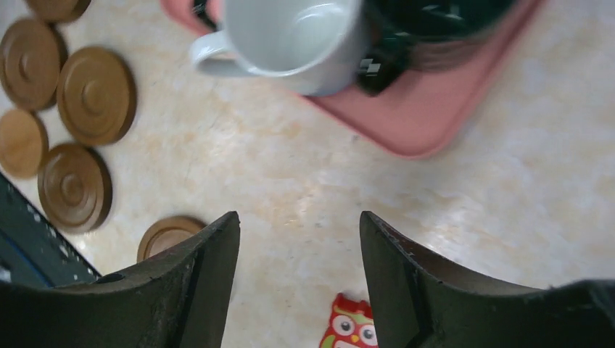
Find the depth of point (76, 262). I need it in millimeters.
381mm
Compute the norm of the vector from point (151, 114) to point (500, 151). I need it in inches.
13.0in
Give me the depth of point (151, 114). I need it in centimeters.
33.2cm
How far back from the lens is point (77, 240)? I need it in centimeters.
37.9cm
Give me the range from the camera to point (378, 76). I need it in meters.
0.192m
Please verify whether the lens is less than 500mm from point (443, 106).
yes
